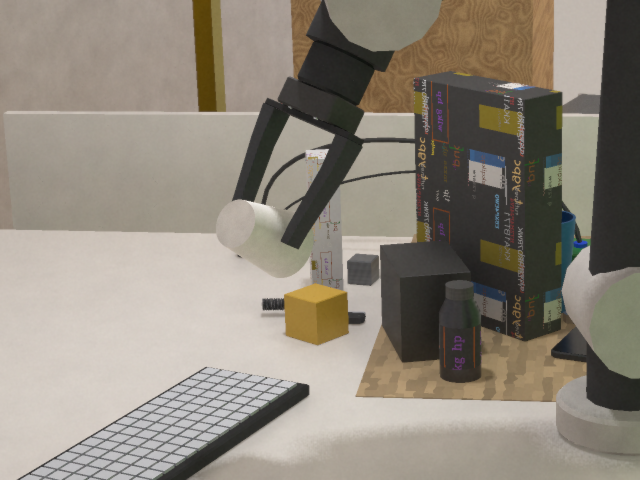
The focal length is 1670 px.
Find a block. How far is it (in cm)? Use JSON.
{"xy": [363, 269], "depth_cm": 210.4}
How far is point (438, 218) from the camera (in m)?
1.964
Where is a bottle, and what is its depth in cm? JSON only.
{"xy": [460, 334], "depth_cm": 175.9}
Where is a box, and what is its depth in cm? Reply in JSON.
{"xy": [416, 294], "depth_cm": 181.8}
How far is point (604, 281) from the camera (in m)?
1.555
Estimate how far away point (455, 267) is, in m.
1.835
